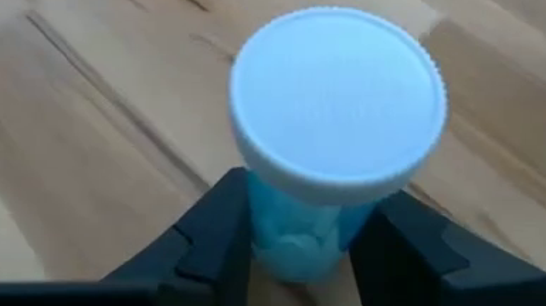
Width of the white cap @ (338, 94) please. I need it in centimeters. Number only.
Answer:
2.5
